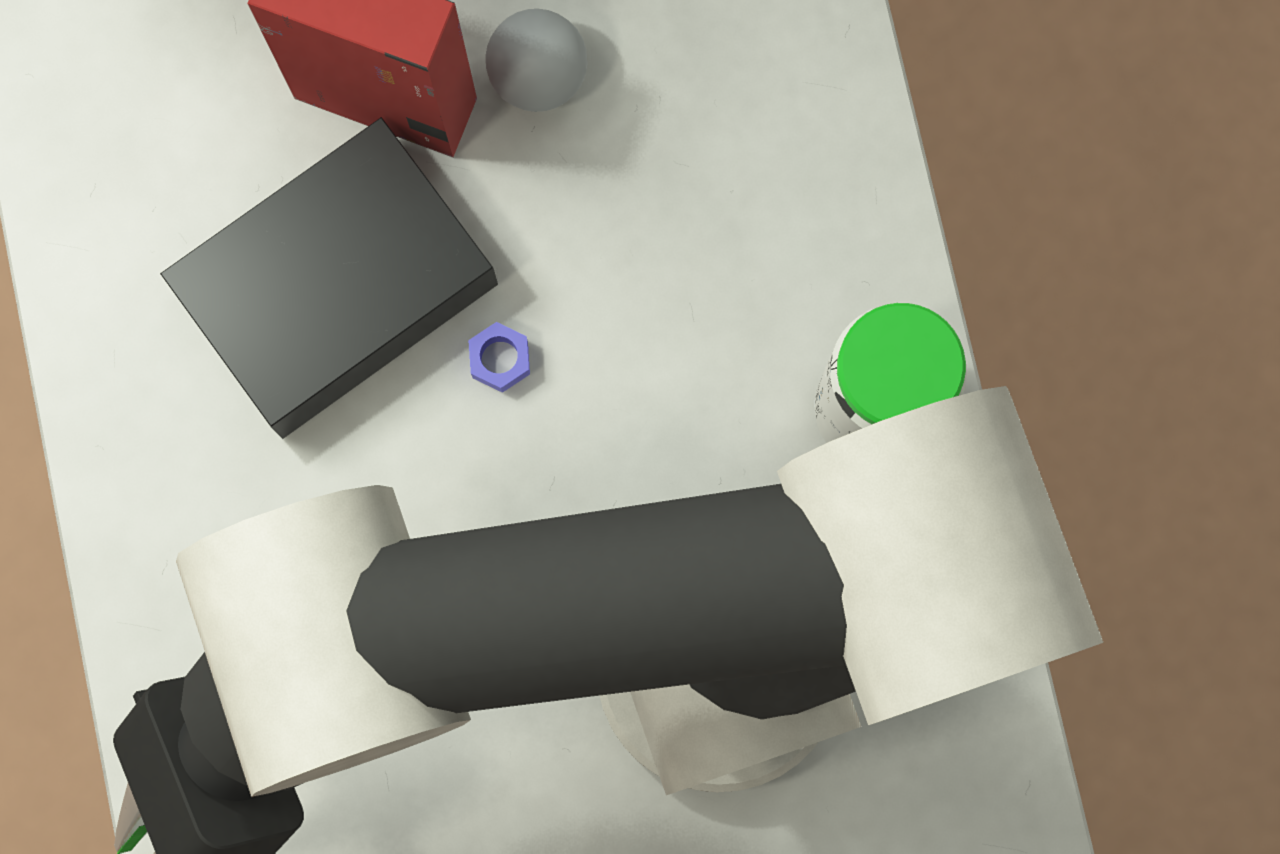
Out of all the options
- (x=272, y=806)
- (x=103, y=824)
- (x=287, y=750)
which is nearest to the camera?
(x=287, y=750)

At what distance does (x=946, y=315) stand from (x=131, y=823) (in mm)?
521

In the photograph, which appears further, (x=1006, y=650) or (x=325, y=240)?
(x=325, y=240)

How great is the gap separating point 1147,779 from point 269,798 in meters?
1.132

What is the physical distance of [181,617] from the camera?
4.497ft

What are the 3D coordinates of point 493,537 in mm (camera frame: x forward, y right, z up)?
(1054, -62, -47)

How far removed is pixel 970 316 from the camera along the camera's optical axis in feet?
7.153

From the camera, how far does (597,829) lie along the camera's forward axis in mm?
1354

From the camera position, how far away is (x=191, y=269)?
1.352m

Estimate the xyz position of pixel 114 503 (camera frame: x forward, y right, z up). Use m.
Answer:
(1.380, -0.291, -0.042)

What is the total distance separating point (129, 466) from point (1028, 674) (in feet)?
1.669

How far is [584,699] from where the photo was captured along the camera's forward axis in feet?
4.476

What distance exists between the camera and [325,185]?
1359 mm

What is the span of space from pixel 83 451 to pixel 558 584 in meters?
0.456

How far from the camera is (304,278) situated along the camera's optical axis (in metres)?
1.351

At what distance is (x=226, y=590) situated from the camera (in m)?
1.061

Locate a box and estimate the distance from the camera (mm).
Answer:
[376,63], 1264 mm

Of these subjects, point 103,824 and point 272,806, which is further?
point 103,824
